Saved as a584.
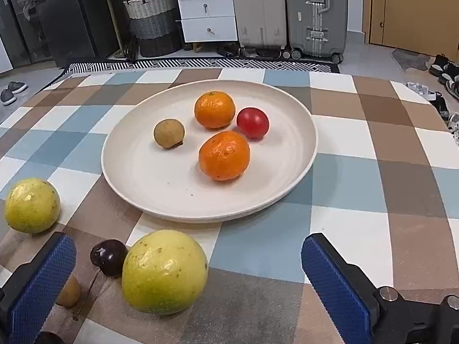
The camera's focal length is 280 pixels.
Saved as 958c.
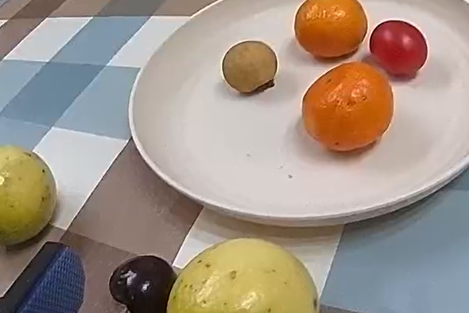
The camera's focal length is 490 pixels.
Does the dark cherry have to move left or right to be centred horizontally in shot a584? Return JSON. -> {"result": "right"}
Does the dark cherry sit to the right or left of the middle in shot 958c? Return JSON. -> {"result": "left"}
